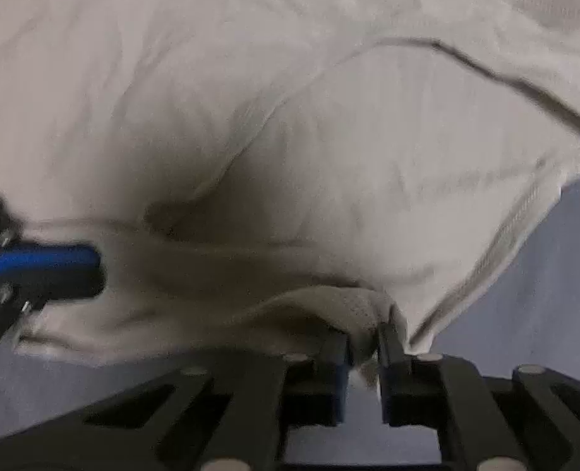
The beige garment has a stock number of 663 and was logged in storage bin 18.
At what distance from the camera does the point seen at (199,10) appear? No need to be exact. Answer: Roughly 0.22 meters.
For this image, determine the depth of point (395,398). No need to be exact. Answer: Roughly 0.09 meters.
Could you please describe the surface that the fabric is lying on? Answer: The fabric is lying on a plain, grey-blue surface.
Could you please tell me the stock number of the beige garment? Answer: The stock number of the beige garment is 663.
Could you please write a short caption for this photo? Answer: A black gripper pinches the edge of a pale beige garment.
Camera distance of point (575,89)? No need to be exact. Answer: Roughly 0.20 meters.
What is the depth separation between point (330,398) and point (324,52), the farther of the two? No need to be exact. Answer: Roughly 0.13 meters.
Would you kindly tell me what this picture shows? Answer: The picture shows a close, slightly blurry view of a light beige piece of clothing spread on a grey-blue surface, with black gripper fingers pinching a fold of it and a black and blue object at the left edge.
